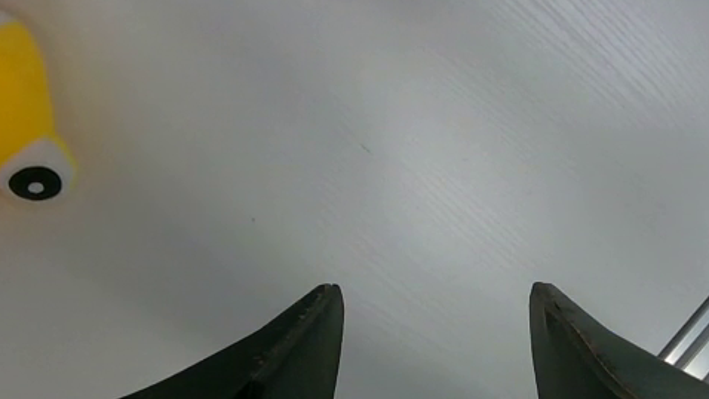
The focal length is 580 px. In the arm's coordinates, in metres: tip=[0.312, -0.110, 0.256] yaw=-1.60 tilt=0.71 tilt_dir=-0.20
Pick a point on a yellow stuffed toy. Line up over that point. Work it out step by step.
Yellow stuffed toy: pixel (5, 149)
Spot straight below the gripper: (386, 194)
Offset right in the image ≈ -0.195 m
Offset up in the image ≈ 0.035 m
Image right, in the arm's axes = (cos(yaw), sin(yaw)) = (cos(-1.60), sin(-1.60)) = (-0.029, -1.000)
Image up, in the arm's axes = (-sin(yaw), cos(yaw)) = (1.000, -0.029)
Move = offset right × image right + offset up × image up = -0.195 × (-0.029, -1.000) + 0.035 × (1.000, -0.029) = (0.041, 0.194) m
Goal = tip + move = (0.312, -0.110) + (0.041, 0.194) = (0.353, 0.084) m
Length of the move = √(0.041² + 0.194²) = 0.198 m
Already lined up (within 0.02 m)? 0.198 ≥ 0.02, so no
